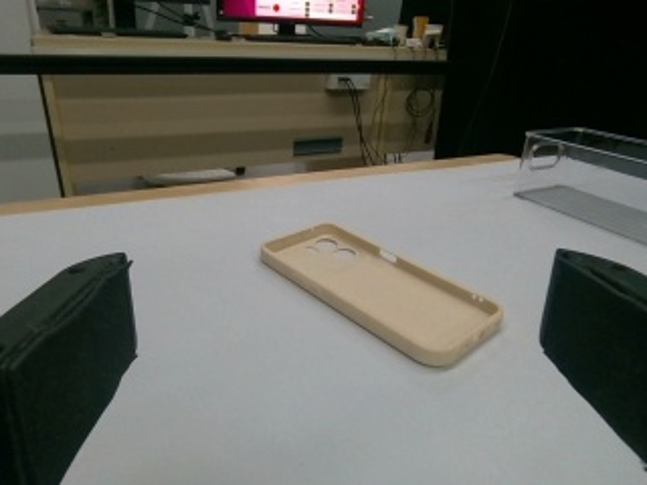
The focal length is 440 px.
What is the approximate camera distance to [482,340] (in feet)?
0.888

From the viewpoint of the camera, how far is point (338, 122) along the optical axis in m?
1.694

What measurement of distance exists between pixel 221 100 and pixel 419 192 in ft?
3.671

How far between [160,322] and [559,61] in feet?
4.876

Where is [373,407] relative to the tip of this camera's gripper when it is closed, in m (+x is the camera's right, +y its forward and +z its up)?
(0.022, 0.102, -0.073)

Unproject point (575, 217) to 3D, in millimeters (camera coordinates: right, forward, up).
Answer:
(261, 476, 26)

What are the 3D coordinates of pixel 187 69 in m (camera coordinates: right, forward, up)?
(-0.343, 1.074, 0.433)

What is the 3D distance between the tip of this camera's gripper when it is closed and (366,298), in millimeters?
197

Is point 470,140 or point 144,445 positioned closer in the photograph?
point 144,445

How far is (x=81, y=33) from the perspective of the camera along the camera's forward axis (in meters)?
1.306

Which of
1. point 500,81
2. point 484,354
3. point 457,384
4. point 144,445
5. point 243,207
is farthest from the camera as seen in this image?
point 500,81

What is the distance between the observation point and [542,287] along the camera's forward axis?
0.337 m

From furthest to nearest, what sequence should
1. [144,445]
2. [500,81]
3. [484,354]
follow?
[500,81] → [484,354] → [144,445]

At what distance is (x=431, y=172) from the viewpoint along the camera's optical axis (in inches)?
23.68

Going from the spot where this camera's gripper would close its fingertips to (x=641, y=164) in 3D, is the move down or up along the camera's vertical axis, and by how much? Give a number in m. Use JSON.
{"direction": "up", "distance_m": 0.081}

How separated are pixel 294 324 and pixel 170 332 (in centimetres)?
7.4

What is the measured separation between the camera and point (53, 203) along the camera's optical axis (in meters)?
0.471

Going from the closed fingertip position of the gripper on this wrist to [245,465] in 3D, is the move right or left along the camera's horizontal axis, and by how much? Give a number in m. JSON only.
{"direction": "left", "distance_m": 0.034}

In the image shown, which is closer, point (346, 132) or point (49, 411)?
point (49, 411)

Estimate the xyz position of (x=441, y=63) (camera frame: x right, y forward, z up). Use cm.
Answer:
(37.5, 142.8, 57.2)

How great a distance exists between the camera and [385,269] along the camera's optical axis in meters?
0.345

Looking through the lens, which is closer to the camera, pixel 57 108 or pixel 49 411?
pixel 49 411

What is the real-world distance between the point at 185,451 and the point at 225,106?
1425 mm

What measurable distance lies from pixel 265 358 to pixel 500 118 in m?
1.489

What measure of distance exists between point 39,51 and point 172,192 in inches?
37.71

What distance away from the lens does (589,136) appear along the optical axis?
0.528m

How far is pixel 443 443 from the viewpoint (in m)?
0.200
